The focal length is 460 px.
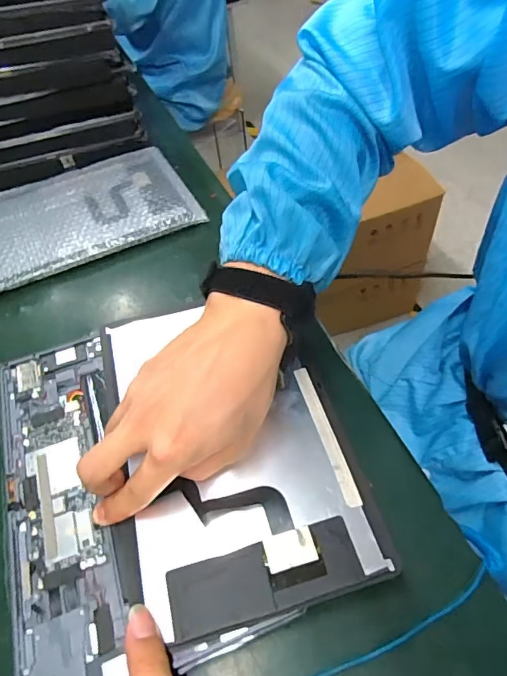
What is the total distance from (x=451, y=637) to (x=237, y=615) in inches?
5.15

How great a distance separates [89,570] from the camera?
298 mm

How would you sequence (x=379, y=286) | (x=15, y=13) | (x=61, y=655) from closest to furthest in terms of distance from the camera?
(x=61, y=655), (x=15, y=13), (x=379, y=286)

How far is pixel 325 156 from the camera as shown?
1.049 ft

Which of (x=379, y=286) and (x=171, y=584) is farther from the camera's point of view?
(x=379, y=286)

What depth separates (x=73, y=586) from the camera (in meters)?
0.29

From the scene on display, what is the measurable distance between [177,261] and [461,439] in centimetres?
33.7

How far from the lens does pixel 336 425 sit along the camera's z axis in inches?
13.63

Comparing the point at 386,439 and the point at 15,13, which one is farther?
the point at 15,13

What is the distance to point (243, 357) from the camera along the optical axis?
28.7 cm

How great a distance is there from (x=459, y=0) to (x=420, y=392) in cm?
34.0

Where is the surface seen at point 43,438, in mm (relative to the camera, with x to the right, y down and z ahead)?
(-161, 77, 355)

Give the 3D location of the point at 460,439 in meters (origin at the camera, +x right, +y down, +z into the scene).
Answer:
(0.195, 0.095, 0.442)

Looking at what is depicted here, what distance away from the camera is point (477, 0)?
0.26 meters

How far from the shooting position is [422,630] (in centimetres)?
29.0

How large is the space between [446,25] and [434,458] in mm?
360

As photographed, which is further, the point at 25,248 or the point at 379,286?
the point at 379,286

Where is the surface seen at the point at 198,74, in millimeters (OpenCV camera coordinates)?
(-139, -672, 1167)

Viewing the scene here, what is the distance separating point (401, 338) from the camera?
58.2cm

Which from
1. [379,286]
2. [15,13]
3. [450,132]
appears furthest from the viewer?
[379,286]

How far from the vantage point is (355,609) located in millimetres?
299

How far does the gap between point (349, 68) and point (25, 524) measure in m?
0.38

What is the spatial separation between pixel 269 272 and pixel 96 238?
0.29 metres
